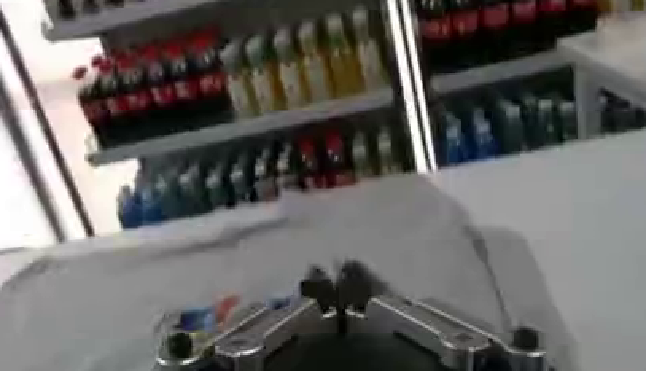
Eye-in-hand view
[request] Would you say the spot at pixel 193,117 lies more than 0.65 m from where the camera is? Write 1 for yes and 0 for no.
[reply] 1
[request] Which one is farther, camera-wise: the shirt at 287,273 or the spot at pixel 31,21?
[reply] the spot at pixel 31,21
